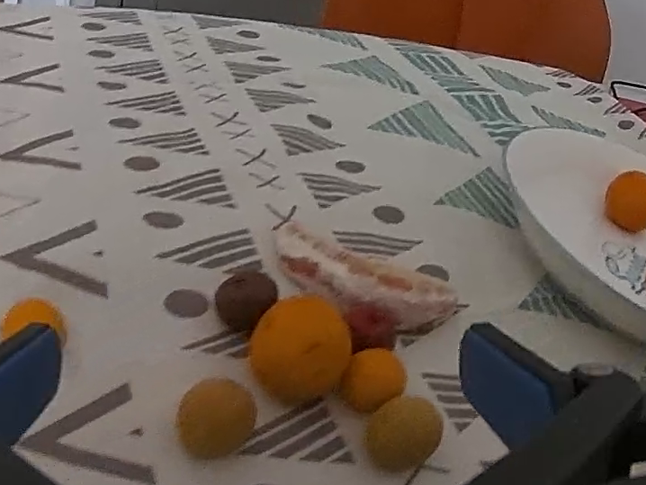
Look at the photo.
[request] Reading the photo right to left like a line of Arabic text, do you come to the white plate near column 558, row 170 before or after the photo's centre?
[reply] before
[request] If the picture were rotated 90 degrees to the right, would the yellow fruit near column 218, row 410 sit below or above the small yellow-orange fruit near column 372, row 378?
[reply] above
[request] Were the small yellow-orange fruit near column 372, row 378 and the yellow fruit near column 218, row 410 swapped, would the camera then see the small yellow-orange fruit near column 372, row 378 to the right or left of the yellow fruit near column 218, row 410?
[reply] left
